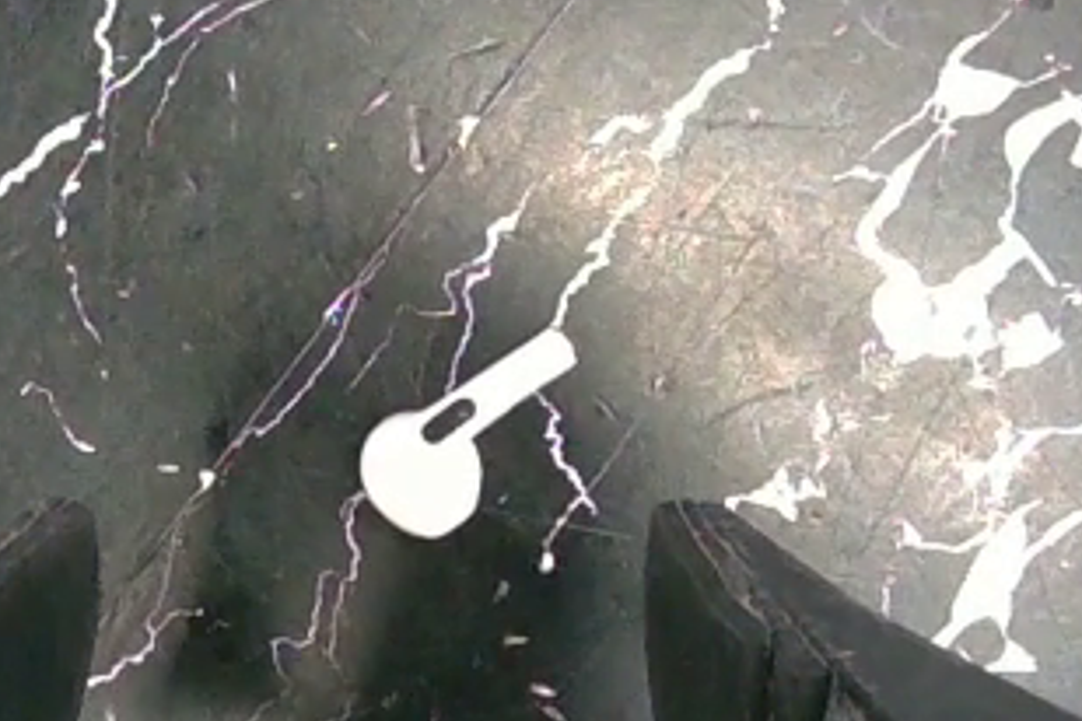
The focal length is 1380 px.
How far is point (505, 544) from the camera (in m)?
0.19
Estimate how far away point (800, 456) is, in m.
0.18
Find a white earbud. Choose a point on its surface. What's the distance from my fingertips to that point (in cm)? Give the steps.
Where the fingertips would meet: pixel (368, 525), depth ≈ 14.9 cm
White earbud: pixel (460, 449), depth ≈ 18.6 cm
Forward = object depth - fingertip depth = 18.6 - 14.9 = 3.7 cm
Right of the fingertips ≈ 1.0 cm
Down from the fingertips ≈ -0.6 cm
Distance = √(forward² + right² + down²) = √(3.7² + 1.0² + (-0.6)²) = 3.9 cm
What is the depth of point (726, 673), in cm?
11.1
